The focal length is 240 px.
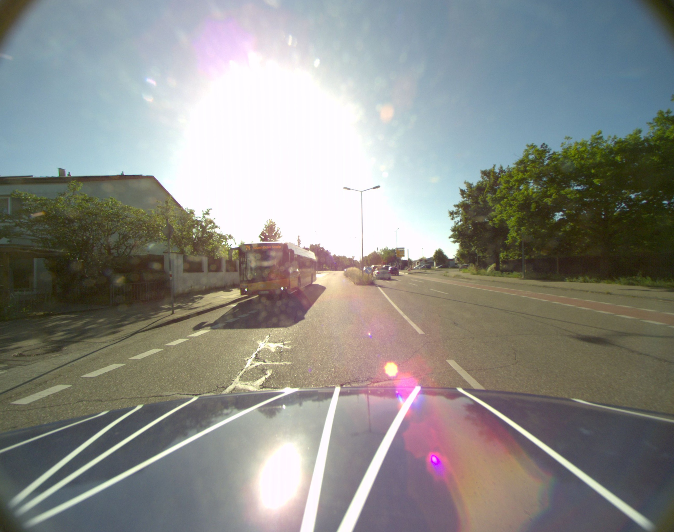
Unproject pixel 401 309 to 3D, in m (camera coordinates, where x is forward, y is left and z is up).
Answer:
(8.77, -2.36, -1.51)

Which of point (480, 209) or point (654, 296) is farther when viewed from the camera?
point (480, 209)

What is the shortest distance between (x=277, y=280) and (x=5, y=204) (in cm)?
1511

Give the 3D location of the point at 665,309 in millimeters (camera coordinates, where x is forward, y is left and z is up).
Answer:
(8534, -11776, -1467)

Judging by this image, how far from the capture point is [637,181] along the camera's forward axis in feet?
48.9

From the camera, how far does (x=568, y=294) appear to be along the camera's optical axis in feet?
42.2

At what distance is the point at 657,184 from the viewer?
1225 centimetres

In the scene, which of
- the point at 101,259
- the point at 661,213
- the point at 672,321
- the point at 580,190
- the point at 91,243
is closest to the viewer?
the point at 672,321

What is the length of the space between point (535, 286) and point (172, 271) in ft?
76.9

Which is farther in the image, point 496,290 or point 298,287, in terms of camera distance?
point 496,290

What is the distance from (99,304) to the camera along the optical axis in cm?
972

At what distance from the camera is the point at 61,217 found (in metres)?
8.24

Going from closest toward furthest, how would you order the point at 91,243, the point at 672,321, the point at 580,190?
1. the point at 672,321
2. the point at 91,243
3. the point at 580,190

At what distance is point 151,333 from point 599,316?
13.4 m

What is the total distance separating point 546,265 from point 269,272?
1065 inches

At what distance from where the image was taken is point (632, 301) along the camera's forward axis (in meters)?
10.4

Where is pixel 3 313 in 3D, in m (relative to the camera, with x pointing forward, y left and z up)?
(7.28, 10.31, -1.38)

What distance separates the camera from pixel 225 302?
37.3 ft

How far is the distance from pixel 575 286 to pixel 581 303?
24.5ft

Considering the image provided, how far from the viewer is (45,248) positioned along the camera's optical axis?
391 inches

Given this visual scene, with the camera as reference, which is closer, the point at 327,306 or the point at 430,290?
the point at 327,306

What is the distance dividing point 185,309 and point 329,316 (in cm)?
624

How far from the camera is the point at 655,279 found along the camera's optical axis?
47.6 feet
